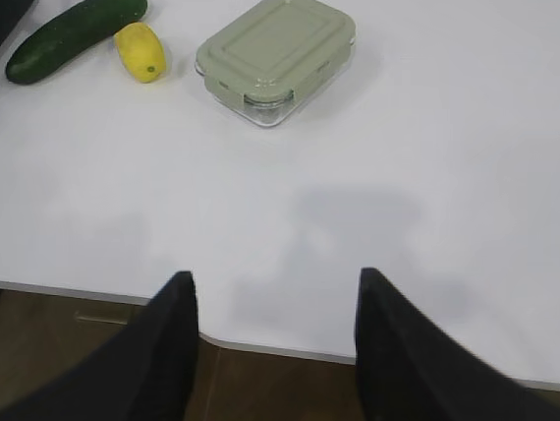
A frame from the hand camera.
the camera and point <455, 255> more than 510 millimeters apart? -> no
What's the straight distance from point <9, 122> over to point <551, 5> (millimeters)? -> 590 millimeters
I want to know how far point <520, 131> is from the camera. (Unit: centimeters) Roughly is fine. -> 44 centimeters
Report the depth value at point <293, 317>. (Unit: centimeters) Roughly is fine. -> 35 centimeters
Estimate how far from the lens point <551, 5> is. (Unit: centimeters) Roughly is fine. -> 54 centimeters
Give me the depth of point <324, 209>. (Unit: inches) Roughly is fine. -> 16 inches
